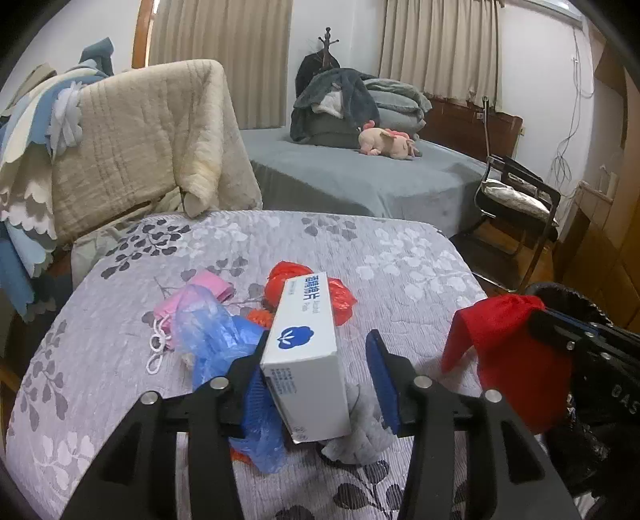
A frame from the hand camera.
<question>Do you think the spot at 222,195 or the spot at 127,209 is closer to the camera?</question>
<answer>spot at 127,209</answer>
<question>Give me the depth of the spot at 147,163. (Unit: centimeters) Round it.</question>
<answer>34</answer>
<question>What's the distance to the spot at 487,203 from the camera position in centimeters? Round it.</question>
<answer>93</answer>
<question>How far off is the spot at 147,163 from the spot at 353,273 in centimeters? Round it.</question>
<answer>42</answer>
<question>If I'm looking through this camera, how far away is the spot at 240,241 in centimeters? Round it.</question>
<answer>33</answer>
